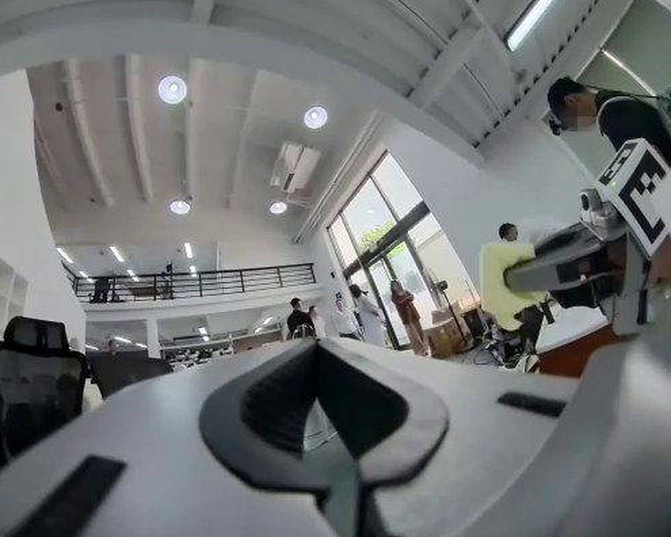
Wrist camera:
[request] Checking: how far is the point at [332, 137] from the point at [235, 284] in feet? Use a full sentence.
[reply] As the crow flies, the point at [332, 137] to the point at [235, 284] is 16.1 feet.
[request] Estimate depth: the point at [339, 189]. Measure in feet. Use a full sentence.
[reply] Along the camera's viewing axis, the point at [339, 189] is 18.5 feet out.
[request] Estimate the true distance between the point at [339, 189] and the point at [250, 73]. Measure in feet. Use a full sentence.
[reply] Measured in 3D, the distance from the point at [339, 189] to the point at [250, 73] is 12.2 feet.
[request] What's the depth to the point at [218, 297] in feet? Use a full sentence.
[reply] The photo places the point at [218, 297] at a depth of 15.9 feet.
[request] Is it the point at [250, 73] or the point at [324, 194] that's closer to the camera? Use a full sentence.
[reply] Of the point at [250, 73] and the point at [324, 194], the lower depth value goes to the point at [250, 73].
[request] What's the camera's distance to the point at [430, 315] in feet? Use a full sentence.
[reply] The range from the camera to the point at [430, 315] is 13.6 feet.
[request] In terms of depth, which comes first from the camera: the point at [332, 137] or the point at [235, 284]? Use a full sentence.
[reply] Between the point at [332, 137] and the point at [235, 284], the one closer to the camera is the point at [332, 137].
